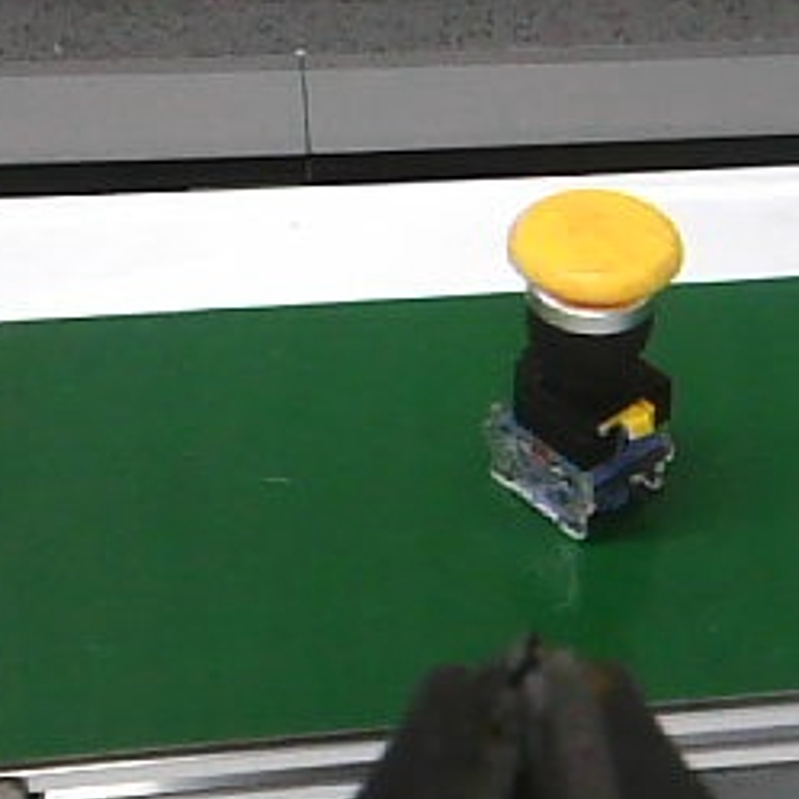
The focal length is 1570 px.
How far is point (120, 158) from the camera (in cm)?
59.4
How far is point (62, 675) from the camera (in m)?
0.336
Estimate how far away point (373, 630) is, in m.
0.348
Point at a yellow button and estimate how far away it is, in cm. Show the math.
Location: (598, 251)
Edge pixels: (508, 250), (681, 250)
Apparent span = 681 - 508 = 173 px
Physical span ≈ 3.6 cm
Distance from the camera = focal length * physical span / apparent span = 1570 * 3.6 / 173 = 32.7 cm
